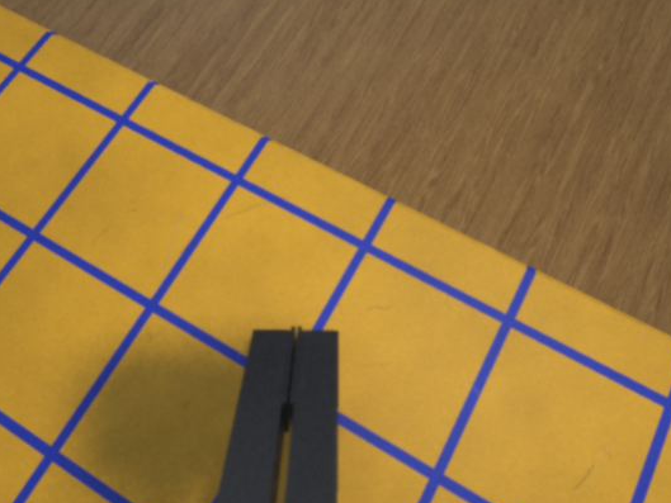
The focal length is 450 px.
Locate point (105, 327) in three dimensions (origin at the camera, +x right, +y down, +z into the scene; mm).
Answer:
(-70, 23, 140)

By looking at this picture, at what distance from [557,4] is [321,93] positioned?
0.54m

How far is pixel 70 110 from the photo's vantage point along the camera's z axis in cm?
16.3

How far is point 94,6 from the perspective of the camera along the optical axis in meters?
1.02

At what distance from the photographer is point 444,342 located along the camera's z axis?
133 mm

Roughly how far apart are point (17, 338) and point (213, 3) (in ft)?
3.45

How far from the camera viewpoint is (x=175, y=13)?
1002 millimetres

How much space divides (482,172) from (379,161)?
0.641 feet

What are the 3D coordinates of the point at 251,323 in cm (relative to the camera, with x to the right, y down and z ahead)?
(-2.5, 2.2, 13.8)

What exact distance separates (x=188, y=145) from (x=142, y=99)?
2.6cm

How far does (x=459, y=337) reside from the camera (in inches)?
5.24

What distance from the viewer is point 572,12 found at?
94.9 cm

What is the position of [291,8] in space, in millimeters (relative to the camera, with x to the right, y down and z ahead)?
(-96, -530, 990)

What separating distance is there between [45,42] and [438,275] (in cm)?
16.9

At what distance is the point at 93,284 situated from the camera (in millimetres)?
144

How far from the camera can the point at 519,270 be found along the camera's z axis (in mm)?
138

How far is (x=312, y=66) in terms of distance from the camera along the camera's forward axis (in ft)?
3.10

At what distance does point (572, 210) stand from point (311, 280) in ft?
2.68
